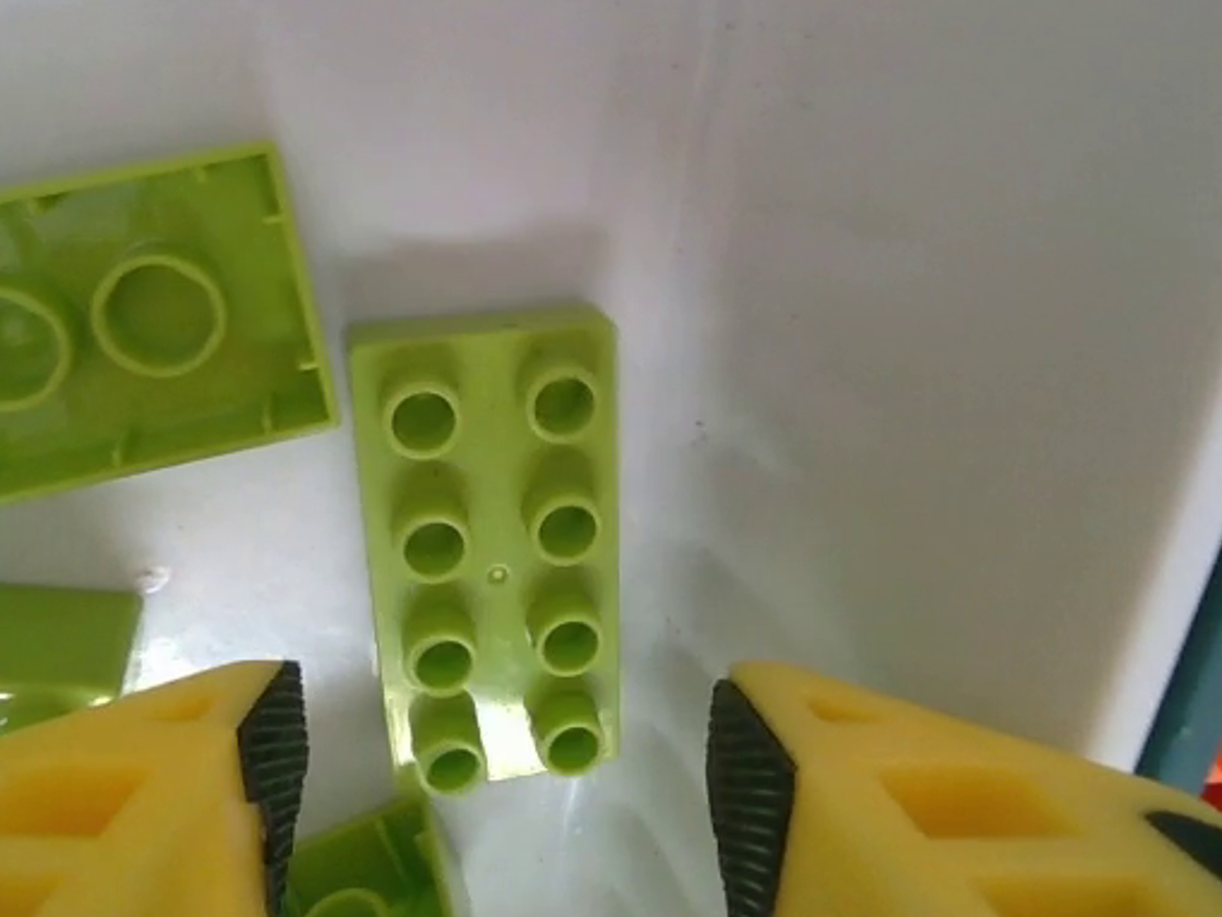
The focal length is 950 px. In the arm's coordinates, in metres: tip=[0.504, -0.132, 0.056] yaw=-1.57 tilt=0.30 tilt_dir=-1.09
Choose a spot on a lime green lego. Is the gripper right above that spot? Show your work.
Lime green lego: pixel (488, 541)
Going straight down, the gripper lands at: (455, 578)
Error right in the picture ≈ 0.004 m
Error up in the picture ≈ 0.004 m
Picture right, in the arm's axes = (cos(yaw), sin(yaw)) = (cos(-1.57), sin(-1.57)) = (0.001, -1.000)
Picture up, in the arm's axes = (-sin(yaw), cos(yaw)) = (1.000, 0.001)
Move = error right × picture right + error up × picture up = 0.004 × (0.001, -1.000) + 0.004 × (1.000, 0.001) = (0.004, -0.004) m
Goal = tip + move = (0.504, -0.132) + (0.004, -0.004) = (0.508, -0.136) m
Length of the move = √(0.004² + (-0.004)²) = 0.006 m
Lined up (within 0.02 m)? 0.006 < 0.02, so yes
